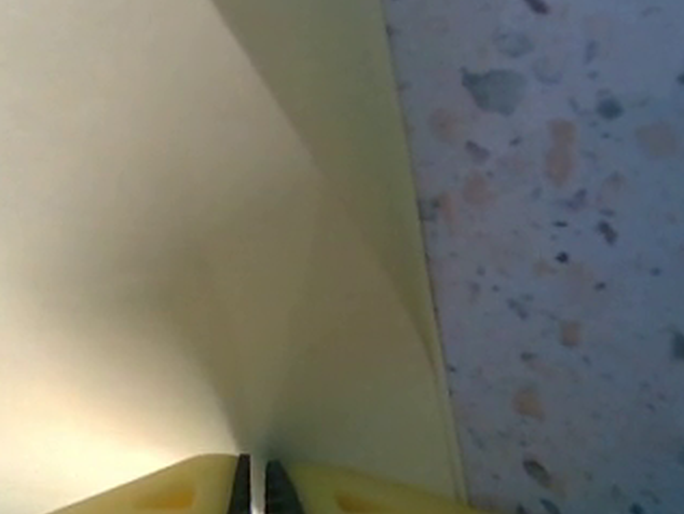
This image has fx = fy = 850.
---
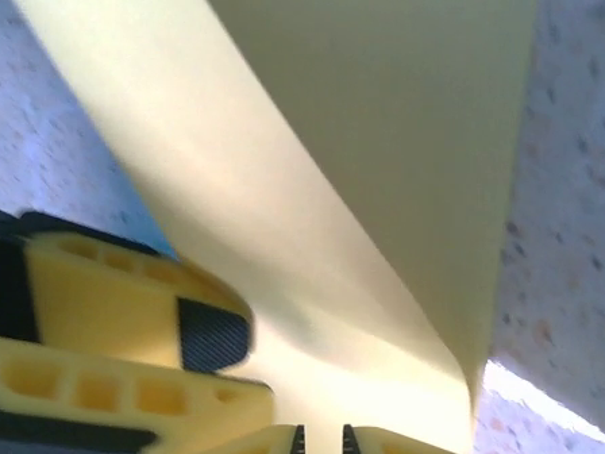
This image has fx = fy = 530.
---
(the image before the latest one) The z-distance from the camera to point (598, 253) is 64 millimetres.
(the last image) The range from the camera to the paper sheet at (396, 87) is 103 millimetres.
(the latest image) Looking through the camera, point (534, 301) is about 93 millimetres away.
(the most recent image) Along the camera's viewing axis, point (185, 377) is 109 millimetres out.
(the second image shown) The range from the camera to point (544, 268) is 91 millimetres.
